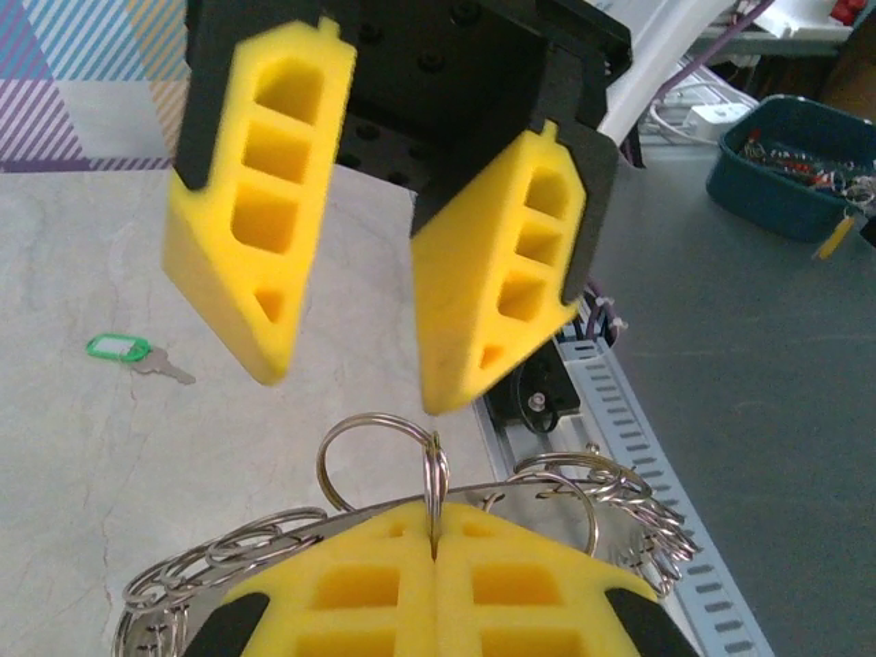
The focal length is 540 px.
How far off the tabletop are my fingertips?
24.1 centimetres
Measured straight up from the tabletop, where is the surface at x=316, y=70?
29.3 centimetres
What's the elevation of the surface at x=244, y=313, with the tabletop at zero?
26.6 centimetres
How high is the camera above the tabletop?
33.3 centimetres
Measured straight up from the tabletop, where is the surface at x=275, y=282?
26.8 centimetres
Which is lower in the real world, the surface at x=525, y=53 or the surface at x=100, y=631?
The surface at x=100, y=631
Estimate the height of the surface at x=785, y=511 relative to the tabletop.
0.0 centimetres
